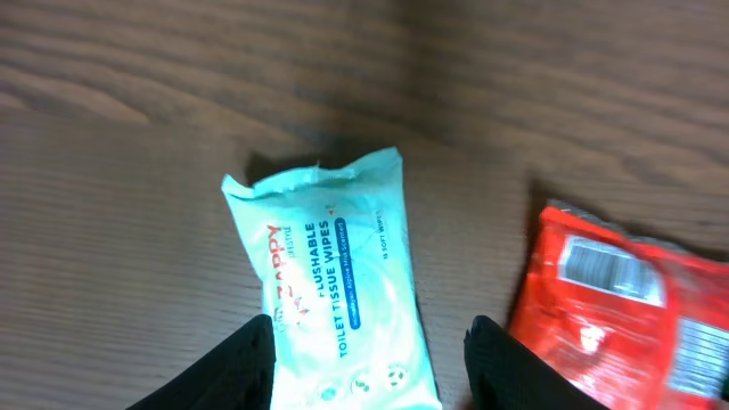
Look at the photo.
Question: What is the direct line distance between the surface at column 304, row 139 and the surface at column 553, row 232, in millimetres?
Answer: ~125mm.

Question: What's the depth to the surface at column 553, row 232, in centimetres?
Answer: ~16.7cm.

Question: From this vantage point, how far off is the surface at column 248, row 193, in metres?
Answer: ~0.164m.

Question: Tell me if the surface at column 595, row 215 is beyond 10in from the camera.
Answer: No.

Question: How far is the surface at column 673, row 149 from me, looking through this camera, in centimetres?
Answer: ~18.9cm.

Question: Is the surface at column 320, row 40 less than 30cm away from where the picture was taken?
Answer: Yes.

